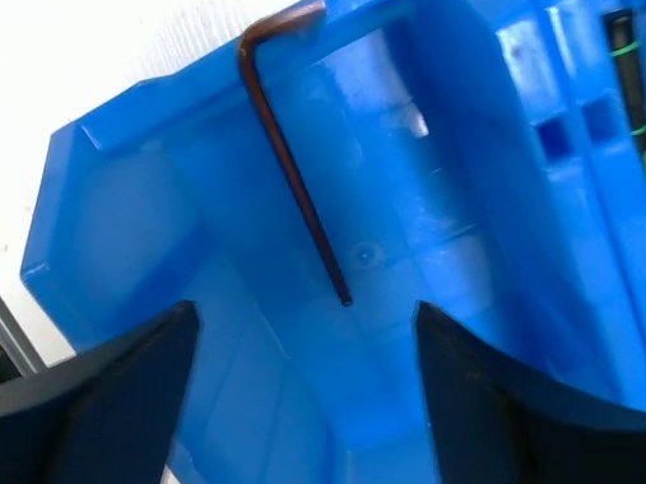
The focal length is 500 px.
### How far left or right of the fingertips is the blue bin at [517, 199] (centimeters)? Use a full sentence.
The side offset from the fingertips to the blue bin at [517, 199] works out to 6.8 cm right.

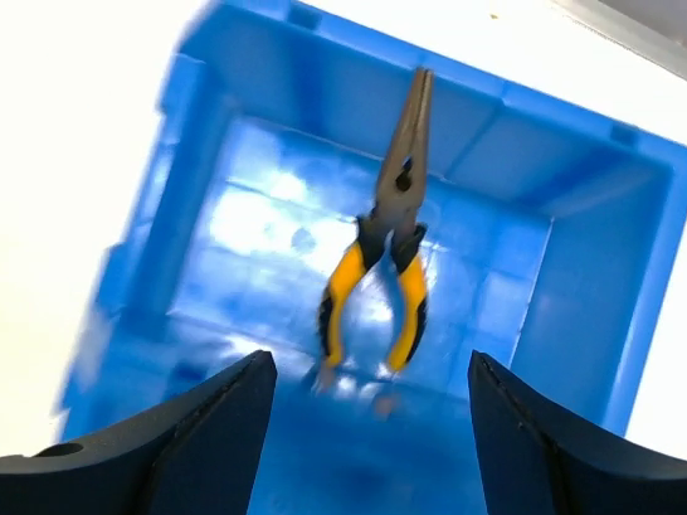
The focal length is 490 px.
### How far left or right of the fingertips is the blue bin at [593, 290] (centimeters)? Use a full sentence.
The side offset from the fingertips to the blue bin at [593, 290] works out to 10.4 cm right.

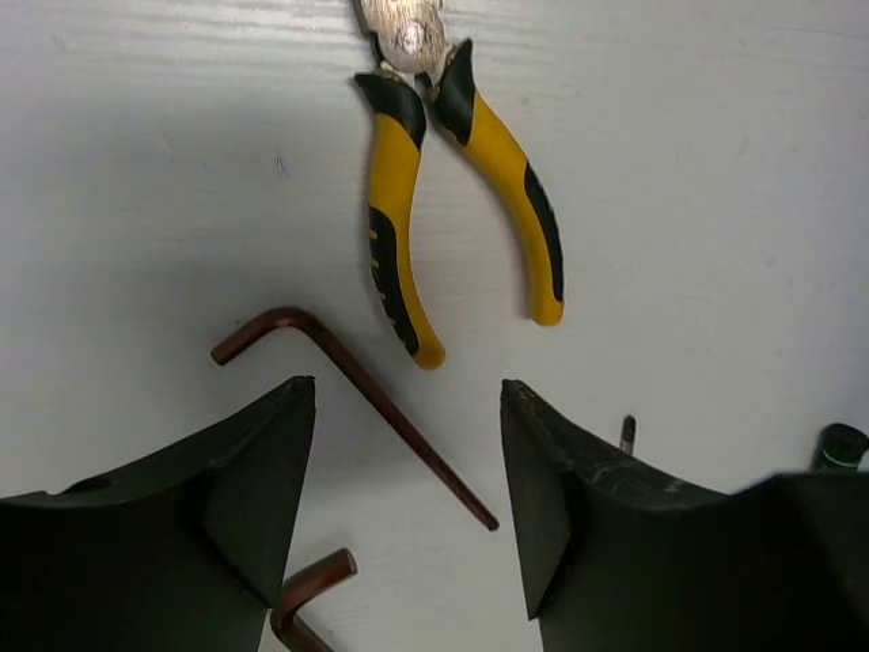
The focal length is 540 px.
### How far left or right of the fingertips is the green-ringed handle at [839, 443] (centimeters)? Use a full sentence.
The side offset from the fingertips to the green-ringed handle at [839, 443] works out to 21.8 cm right.

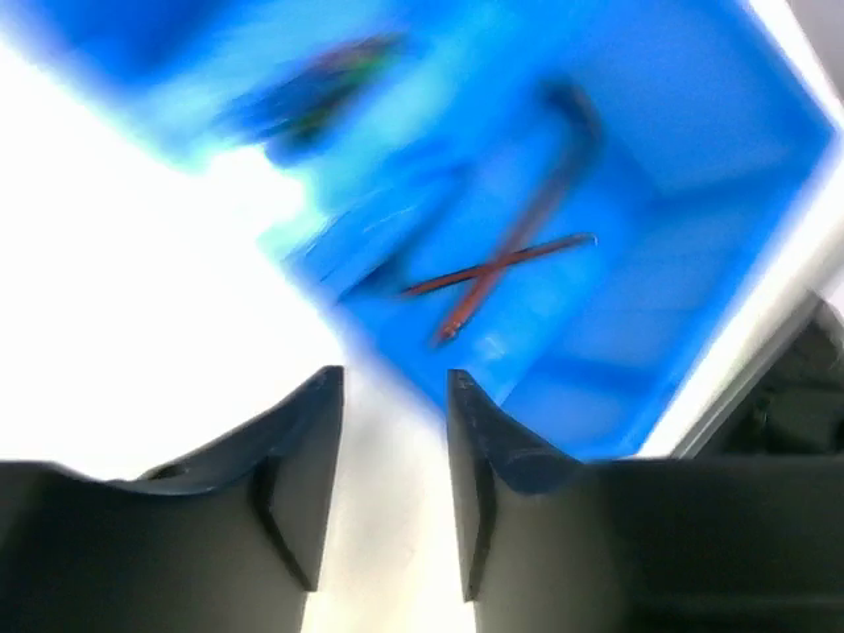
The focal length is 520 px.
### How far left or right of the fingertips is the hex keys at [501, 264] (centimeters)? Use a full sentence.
The side offset from the fingertips to the hex keys at [501, 264] works out to 6.2 cm right.

